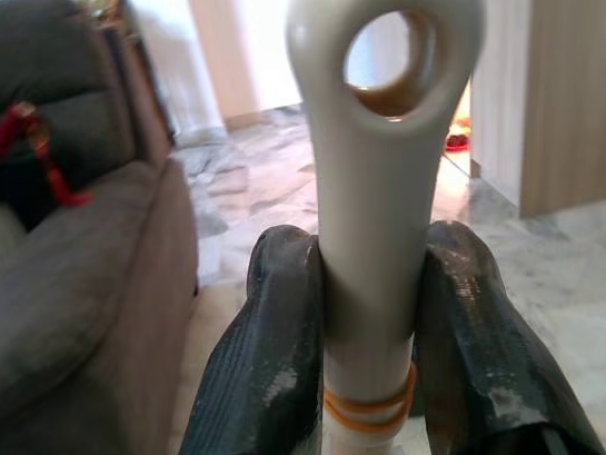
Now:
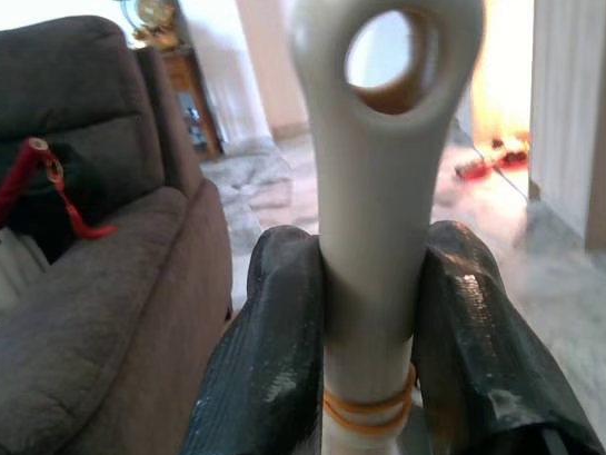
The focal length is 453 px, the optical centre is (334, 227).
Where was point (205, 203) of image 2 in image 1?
[171, 180]
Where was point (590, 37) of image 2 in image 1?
[518, 27]
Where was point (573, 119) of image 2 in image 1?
[506, 101]
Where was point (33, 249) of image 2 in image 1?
[12, 216]
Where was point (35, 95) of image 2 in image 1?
[4, 68]
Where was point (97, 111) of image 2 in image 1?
[68, 86]
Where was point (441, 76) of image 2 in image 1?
on the gripper
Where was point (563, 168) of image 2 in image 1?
[499, 146]
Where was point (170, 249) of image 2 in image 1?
[147, 216]
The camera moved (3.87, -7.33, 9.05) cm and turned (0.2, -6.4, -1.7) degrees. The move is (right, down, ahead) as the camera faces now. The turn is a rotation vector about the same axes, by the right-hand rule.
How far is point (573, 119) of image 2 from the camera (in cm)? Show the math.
Same point in image 1: (506, 101)
Lens distortion: small
Without the rotation = (506, 101) rotated by (-0.2, 6.4, 1.7) degrees = (570, 102)
Parallax in y = 102 - 119 = -17 px
Pixels from centre = 102 - 227 = -125 px
Depth = (focal length * move down - pixels from centre * move ahead) / parallax = (453 * (-7.33) - (-125) * 9.05) / (-17) = (-3320.49 - (-1131.25)) / (-17) = -2189.24 / (-17) = 128.8 cm
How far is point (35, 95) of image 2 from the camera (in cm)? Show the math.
Same point in image 1: (4, 68)
Lens distortion: small
Without the rotation = (4, 68) rotated by (-0.2, 6.4, 1.7) degrees = (81, 72)
Parallax in x = 81 - 35 = 46 px
Pixels from centre = 81 - 334 = -253 px
Depth = (focal length * move right - pixels from centre * move ahead) / parallax = (453 * 3.87 - (-253) * 9.05) / 46 = (1753.11 - (-2289.65)) / 46 = 4042.76 / 46 = 87.9 cm
